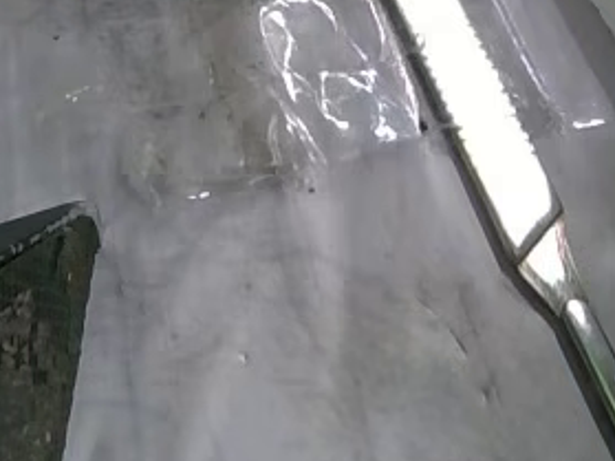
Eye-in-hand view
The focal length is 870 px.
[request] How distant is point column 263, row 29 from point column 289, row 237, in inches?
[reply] approx. 1.2 in
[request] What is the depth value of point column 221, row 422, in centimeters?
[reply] approx. 9.2 cm
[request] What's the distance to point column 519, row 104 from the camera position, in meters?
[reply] approx. 0.112 m
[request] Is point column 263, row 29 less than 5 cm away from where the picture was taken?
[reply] no
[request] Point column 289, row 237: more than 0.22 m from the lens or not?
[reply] no
